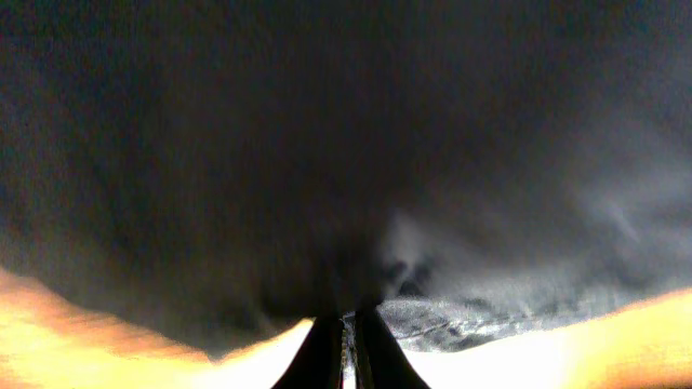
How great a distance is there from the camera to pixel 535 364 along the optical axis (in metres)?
0.120

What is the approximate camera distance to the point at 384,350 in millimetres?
67

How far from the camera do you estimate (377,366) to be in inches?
2.43

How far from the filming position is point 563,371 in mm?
124

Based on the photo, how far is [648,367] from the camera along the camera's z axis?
125 millimetres

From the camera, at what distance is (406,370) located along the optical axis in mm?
60

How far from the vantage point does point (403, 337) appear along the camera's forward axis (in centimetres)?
10.8

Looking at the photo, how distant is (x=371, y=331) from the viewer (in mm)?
75

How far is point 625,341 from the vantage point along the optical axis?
114mm
